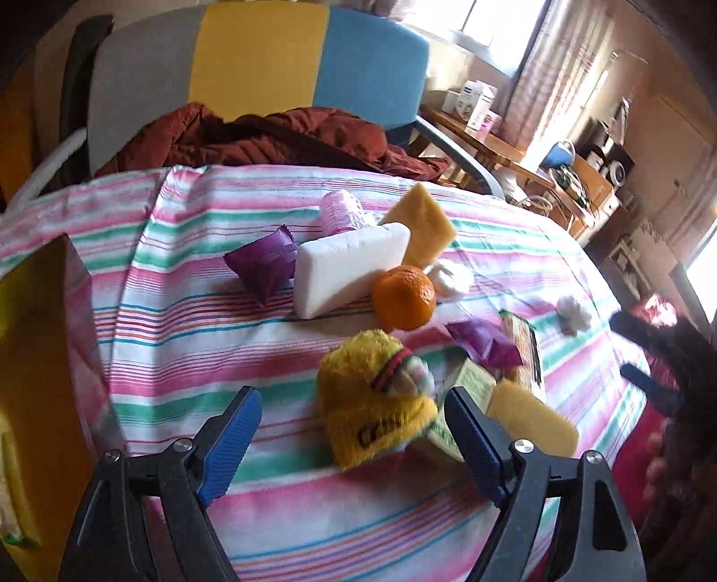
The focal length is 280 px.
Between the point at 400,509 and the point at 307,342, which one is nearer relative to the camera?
the point at 400,509

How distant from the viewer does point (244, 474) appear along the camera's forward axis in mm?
129

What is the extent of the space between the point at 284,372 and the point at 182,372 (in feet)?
0.23

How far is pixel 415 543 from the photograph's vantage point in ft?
0.41

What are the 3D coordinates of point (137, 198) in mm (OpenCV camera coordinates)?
(-251, -133, 229)

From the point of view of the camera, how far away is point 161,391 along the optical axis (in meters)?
0.15

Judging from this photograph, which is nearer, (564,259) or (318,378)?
(318,378)

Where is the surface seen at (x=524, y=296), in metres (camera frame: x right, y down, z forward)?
(0.227, -0.022, 0.313)

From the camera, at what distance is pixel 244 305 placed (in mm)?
194

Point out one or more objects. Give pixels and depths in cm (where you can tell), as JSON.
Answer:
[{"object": "gold tray", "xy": [40, 372]}, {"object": "orange", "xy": [403, 297], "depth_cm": 19.4}, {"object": "striped cloth", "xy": [188, 323], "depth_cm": 17.4}, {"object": "plush toy", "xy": [374, 395], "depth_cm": 14.1}, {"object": "white block", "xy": [349, 266], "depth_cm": 18.7}, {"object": "purple packet", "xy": [265, 264], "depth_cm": 18.8}]

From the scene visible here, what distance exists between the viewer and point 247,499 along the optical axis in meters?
0.12

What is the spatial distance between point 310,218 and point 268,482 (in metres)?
0.24

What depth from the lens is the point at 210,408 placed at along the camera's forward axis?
14.4 cm

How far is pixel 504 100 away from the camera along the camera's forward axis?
3.236ft

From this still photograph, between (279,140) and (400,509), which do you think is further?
(279,140)

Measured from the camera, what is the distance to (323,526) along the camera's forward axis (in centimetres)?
12.2

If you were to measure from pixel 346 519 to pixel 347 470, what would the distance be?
32 millimetres

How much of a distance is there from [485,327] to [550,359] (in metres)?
0.14
